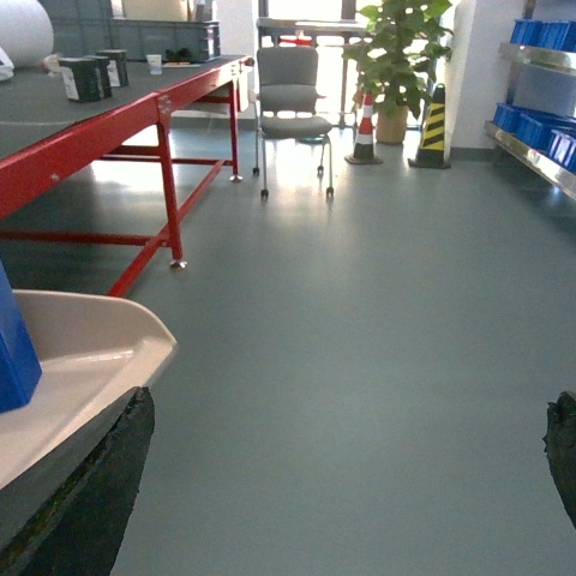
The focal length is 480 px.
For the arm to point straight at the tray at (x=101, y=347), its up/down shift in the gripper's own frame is 10.4 centimeters down.
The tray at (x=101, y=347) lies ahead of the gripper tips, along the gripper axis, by 16.1 centimeters.
